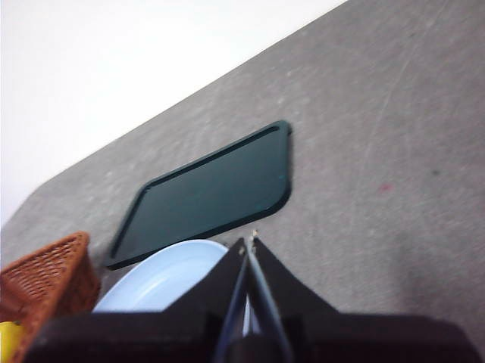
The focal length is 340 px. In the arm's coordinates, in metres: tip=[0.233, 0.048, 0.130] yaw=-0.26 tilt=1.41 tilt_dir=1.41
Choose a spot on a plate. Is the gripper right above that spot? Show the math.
Plate: at (163, 280)
Going straight down, the gripper lands: below the image
Gap right in the image ≈ -0.165 m
Gap up in the image ≈ 0.153 m
Image right, in the arm's axes = (cos(yaw), sin(yaw)) = (cos(-0.26), sin(-0.26)) = (0.966, -0.257)
Image up, in the arm's axes = (-sin(yaw), cos(yaw)) = (0.257, 0.966)
Move = gap right · image right + gap up · image up = -0.165 · (0.966, -0.257) + 0.153 · (0.257, 0.966) = (-0.120, 0.190) m
Goal = tip + move = (0.233, 0.048) + (-0.120, 0.190) = (0.113, 0.238) m
Distance to move = √((-0.120)² + 0.190²) = 0.225 m
Lined up (within 0.02 m)? 0.225 ≥ 0.02, so no
